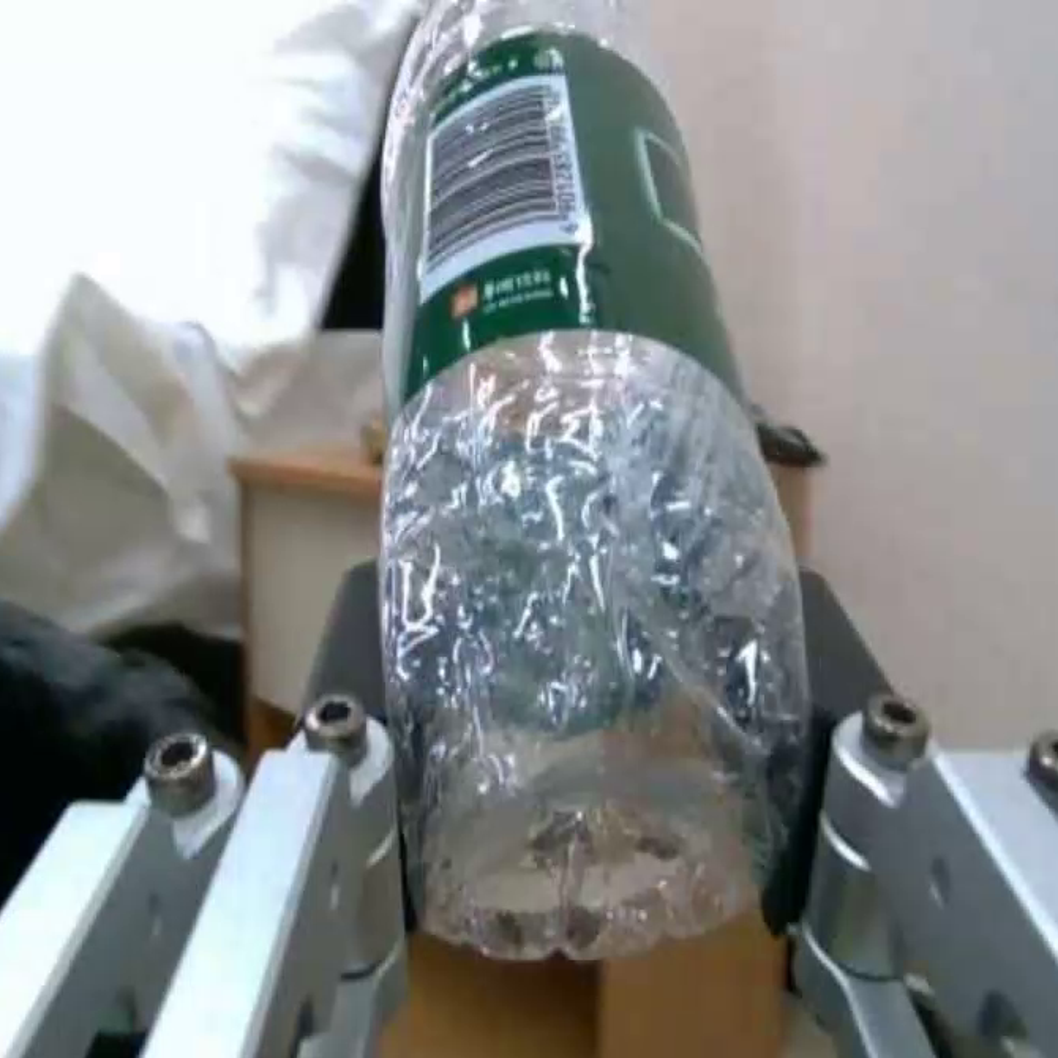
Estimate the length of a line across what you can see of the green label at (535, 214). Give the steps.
True size ≈ 4.6 cm
Edge pixels: (411, 219), (694, 209)
Apparent size = √((694 − 411)² + (219 − 209)²) = 283 px
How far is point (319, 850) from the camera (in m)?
0.071
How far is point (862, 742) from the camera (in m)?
0.087
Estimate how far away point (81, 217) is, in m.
0.877
